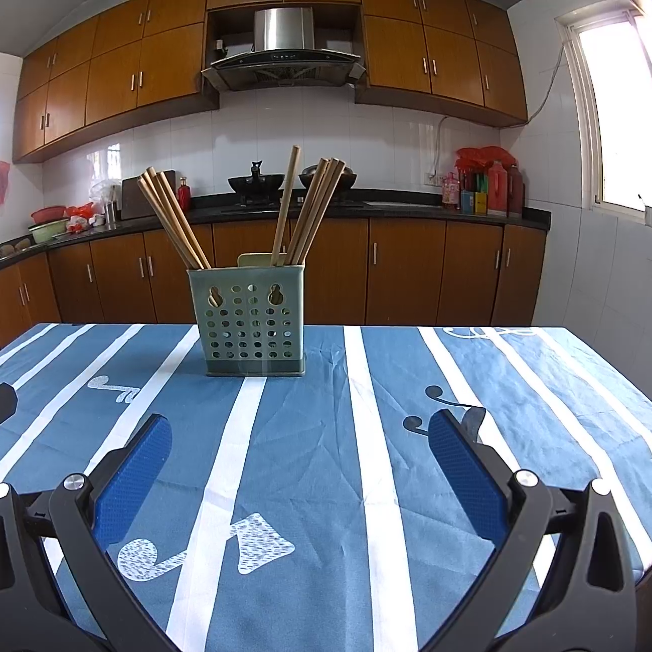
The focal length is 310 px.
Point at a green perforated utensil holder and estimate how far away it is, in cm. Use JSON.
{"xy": [250, 306], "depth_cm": 35.0}
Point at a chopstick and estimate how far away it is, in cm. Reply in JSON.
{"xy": [325, 161], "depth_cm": 25.3}
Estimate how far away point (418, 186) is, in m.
1.837
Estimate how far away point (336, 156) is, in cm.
176.8
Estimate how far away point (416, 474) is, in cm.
23.8
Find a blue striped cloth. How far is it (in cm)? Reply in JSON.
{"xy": [294, 519], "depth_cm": 20.5}
